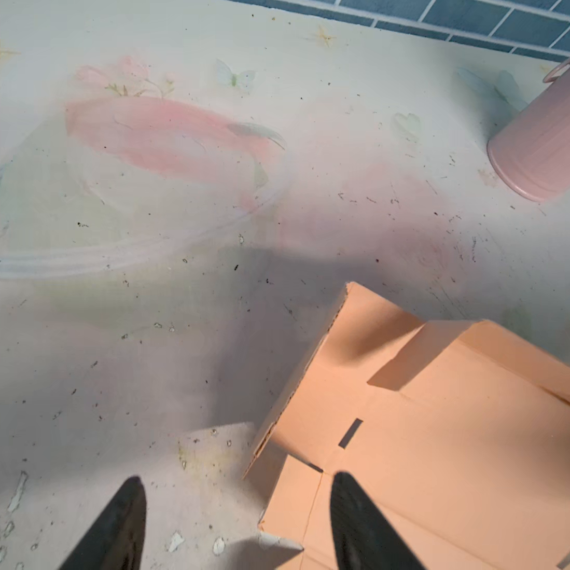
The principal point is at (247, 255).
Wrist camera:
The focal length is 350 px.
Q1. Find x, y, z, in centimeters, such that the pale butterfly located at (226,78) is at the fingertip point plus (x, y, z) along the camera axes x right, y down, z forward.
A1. -0.8, -24.0, 24.5

